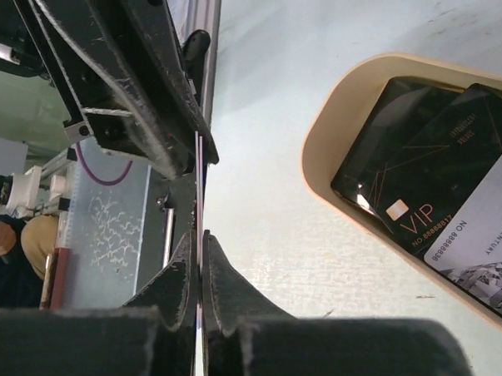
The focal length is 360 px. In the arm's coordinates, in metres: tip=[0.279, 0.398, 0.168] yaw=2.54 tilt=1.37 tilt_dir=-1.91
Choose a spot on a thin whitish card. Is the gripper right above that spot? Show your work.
Thin whitish card: pixel (491, 251)
Where the gripper would land: (381, 274)
Error right in the picture ≈ 0.070 m
Error up in the picture ≈ 0.000 m
Picture right, in the arm's axes = (cos(yaw), sin(yaw)) = (cos(2.54), sin(2.54)) = (-0.824, 0.566)
Picture up, in the arm's axes = (-sin(yaw), cos(yaw)) = (-0.566, -0.824)
Move = error right × picture right + error up × picture up = 0.070 × (-0.824, 0.566) + 0.000 × (-0.566, -0.824) = (-0.058, 0.040) m
Goal = tip + move = (0.279, 0.398) + (-0.058, 0.040) = (0.221, 0.438) m
Distance to move = √((-0.058)² + 0.040²) = 0.070 m
Lined up (within 0.02 m)? 0.070 ≥ 0.02, so no
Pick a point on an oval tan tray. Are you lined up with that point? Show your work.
Oval tan tray: pixel (352, 99)
Where the gripper would land: (381, 274)
Error right in the picture ≈ 0.015 m (measured in the arm's xy plane; from this camera angle, the point appears left of the landing spot)
Error up in the picture ≈ 0.117 m
Picture right, in the arm's axes = (cos(yaw), sin(yaw)) = (cos(2.54), sin(2.54)) = (-0.824, 0.566)
Picture up, in the arm's axes = (-sin(yaw), cos(yaw)) = (-0.566, -0.824)
Move = error right × picture right + error up × picture up = 0.015 × (-0.824, 0.566) + 0.117 × (-0.566, -0.824) = (-0.079, -0.088) m
Goal = tip + move = (0.279, 0.398) + (-0.079, -0.088) = (0.200, 0.310) m
Distance to move = √((-0.079)² + (-0.088)²) = 0.118 m
Lined up (within 0.02 m)? 0.118 ≥ 0.02, so no
